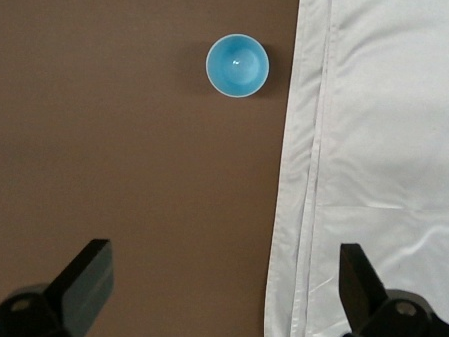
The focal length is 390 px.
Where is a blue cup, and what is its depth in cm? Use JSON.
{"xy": [235, 65], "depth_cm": 55.3}
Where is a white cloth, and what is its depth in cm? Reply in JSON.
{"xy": [438, 121], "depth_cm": 55.1}
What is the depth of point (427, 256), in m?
0.573
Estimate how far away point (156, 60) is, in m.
0.558
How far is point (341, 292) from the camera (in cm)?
14.8
